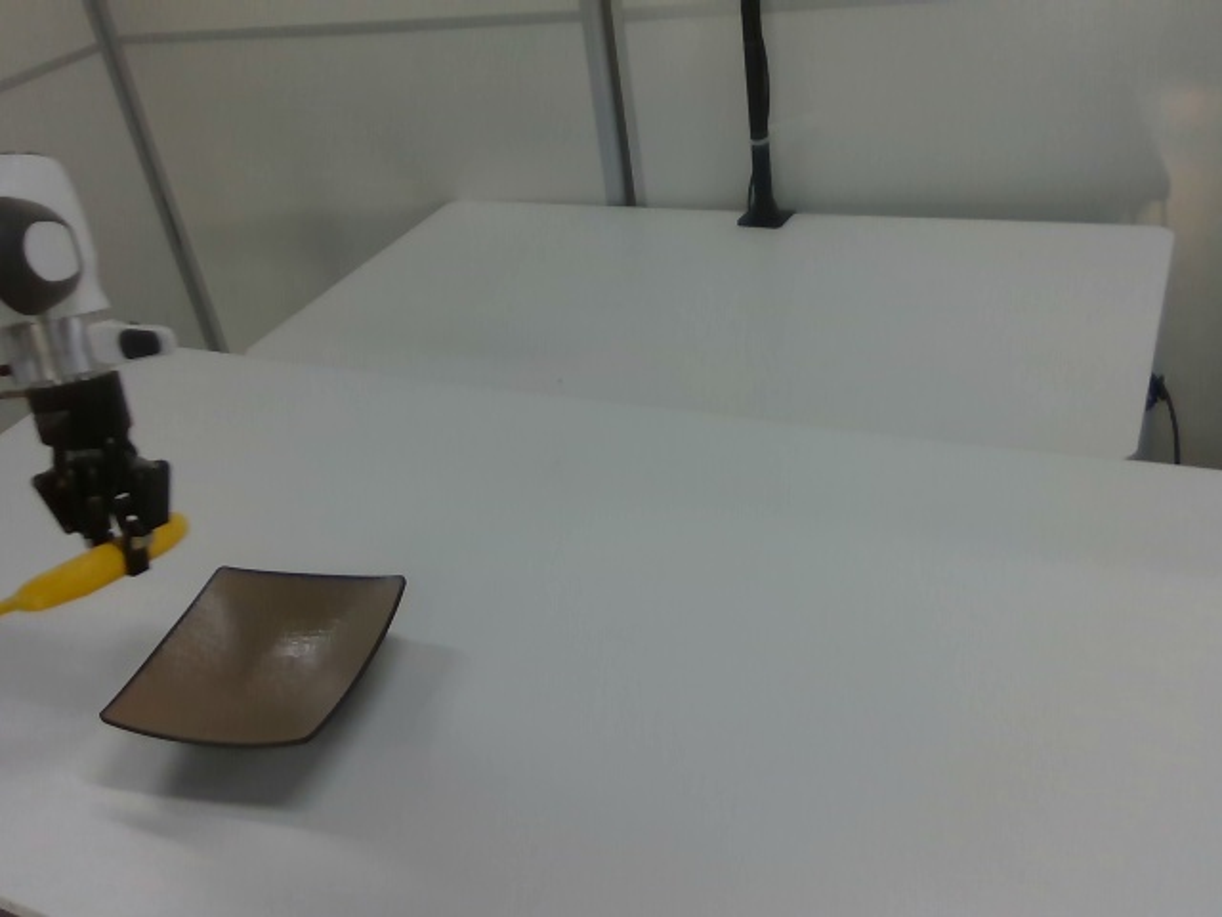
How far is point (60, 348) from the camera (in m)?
0.94
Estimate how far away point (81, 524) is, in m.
1.02
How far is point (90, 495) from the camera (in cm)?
100.5
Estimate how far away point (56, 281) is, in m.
0.88
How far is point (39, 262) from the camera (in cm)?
86.5
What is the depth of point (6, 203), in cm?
86.1
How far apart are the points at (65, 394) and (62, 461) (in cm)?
7.9
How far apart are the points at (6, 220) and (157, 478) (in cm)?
24.4
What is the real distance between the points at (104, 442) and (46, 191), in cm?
20.8
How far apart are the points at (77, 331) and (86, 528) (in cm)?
18.0
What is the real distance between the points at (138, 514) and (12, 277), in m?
0.23
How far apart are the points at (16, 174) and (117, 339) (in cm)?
14.6
